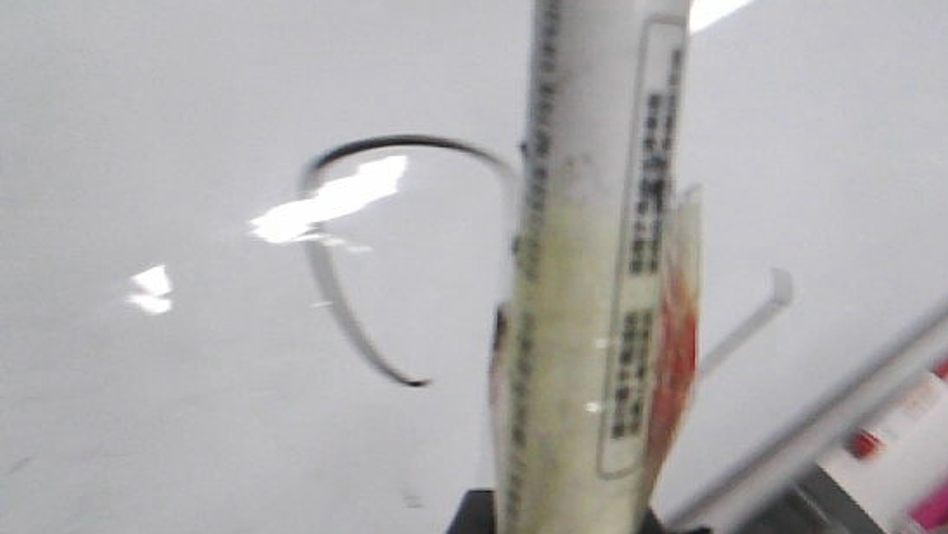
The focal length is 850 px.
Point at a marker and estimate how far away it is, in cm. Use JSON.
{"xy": [598, 274], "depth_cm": 7.3}
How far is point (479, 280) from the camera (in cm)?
26.8
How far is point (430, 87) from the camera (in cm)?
25.4
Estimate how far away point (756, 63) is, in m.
0.32
